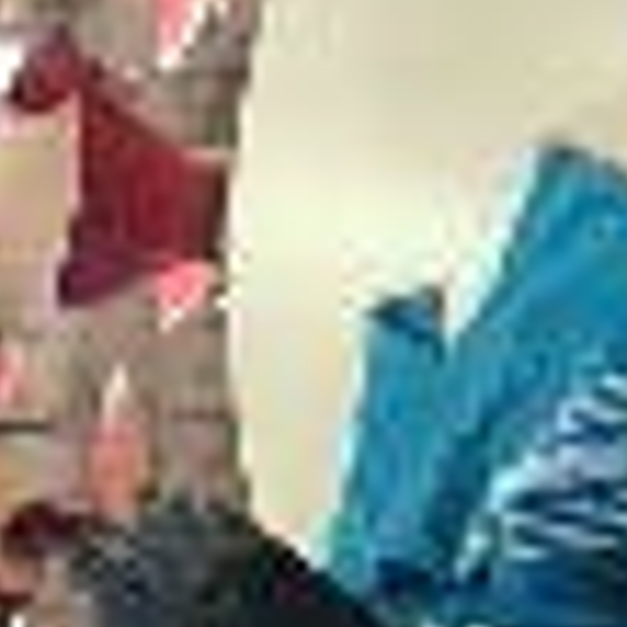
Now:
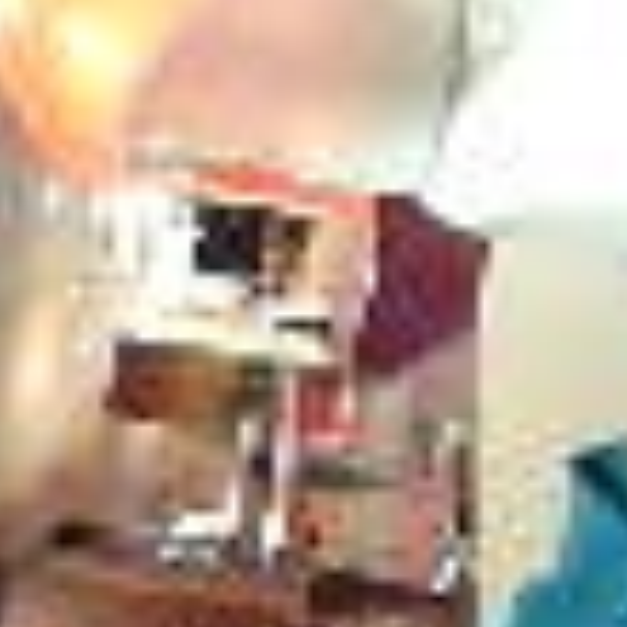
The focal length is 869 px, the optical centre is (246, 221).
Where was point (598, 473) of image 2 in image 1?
[393, 318]
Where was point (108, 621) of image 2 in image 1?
out of view
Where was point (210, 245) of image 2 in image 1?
out of view
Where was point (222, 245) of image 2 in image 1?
out of view
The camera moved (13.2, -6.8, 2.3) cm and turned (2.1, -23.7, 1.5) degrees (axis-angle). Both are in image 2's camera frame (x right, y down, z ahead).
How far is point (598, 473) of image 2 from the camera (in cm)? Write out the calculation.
Same point in image 1: (393, 318)
Lens distortion: too large to triangulate
Estimated depth ≈ 49.0 cm
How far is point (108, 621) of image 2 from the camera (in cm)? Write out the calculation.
Same point in image 1: out of view, so can't triangulate
Estimated depth ≈ 484.1 cm
